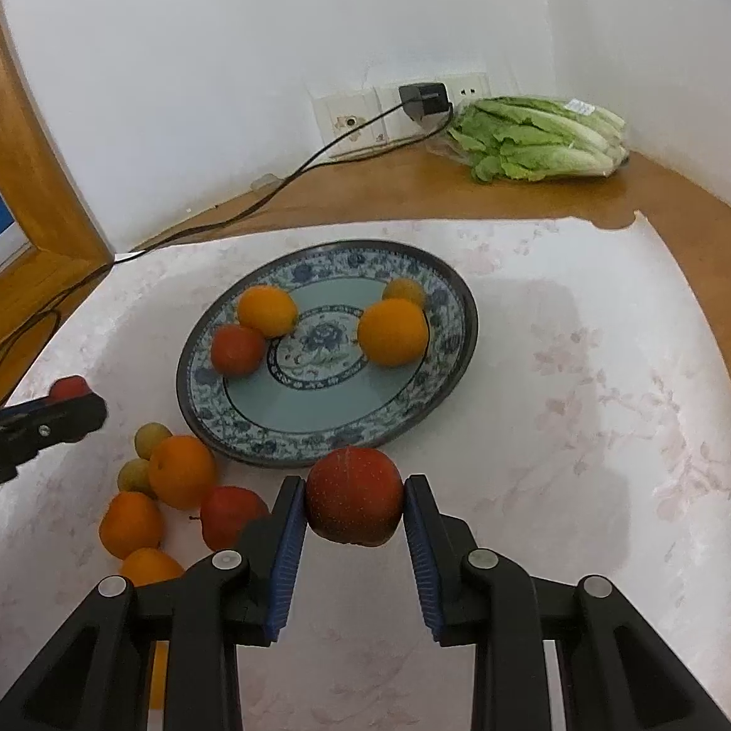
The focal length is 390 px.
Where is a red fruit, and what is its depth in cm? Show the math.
Pixel: (236, 350)
Opposite edges: (229, 377), (243, 327)
Size in pixels = sqrt((243 - 229)^2 + (377 - 327)^2) = 52 px
True size: about 2.9 cm
Distance from the camera = focal length * true size / size in pixels = 390 * 2.9 / 52 = 21.8 cm
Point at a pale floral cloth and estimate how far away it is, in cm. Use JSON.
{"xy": [609, 405], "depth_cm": 15.9}
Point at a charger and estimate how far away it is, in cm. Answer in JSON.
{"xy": [424, 101], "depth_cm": 37.3}
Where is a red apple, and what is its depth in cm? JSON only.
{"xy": [231, 515], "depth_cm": 14.3}
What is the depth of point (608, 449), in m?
0.146
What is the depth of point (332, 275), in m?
0.263
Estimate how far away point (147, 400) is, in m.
0.235
